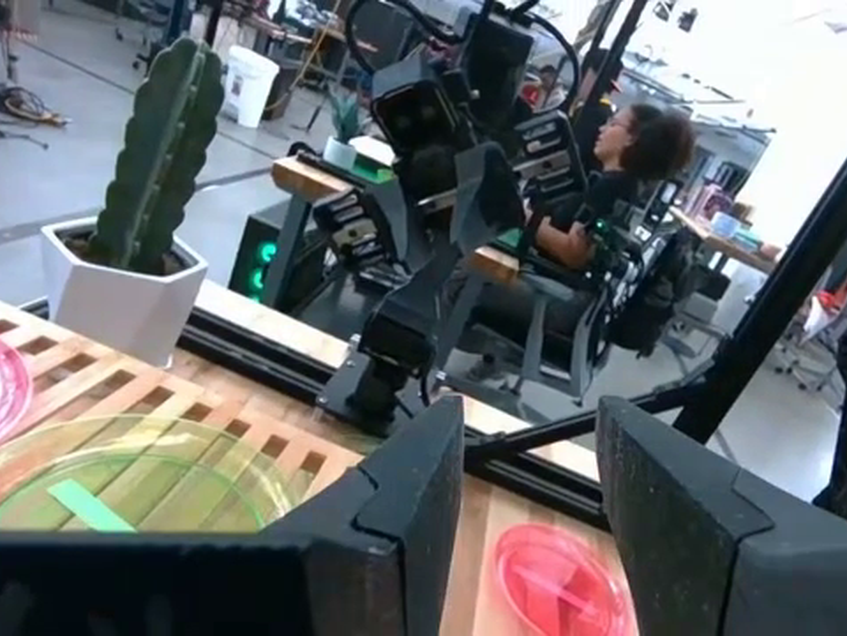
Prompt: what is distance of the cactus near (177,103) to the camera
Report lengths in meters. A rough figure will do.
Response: 0.51

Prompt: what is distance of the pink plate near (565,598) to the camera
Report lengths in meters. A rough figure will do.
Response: 0.60

